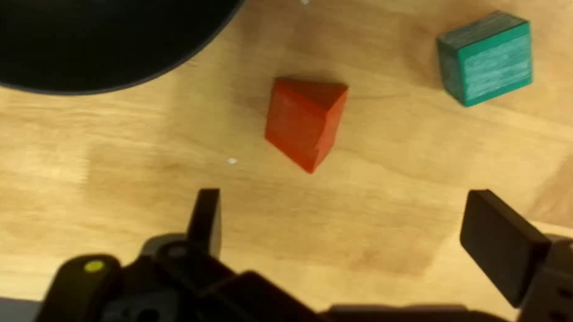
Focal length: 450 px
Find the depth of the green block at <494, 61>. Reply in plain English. It's roughly 253mm from the lens.
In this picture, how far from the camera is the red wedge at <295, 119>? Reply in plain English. Its depth is about 251mm.
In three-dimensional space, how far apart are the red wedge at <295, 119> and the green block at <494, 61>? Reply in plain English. I'd say 113mm.
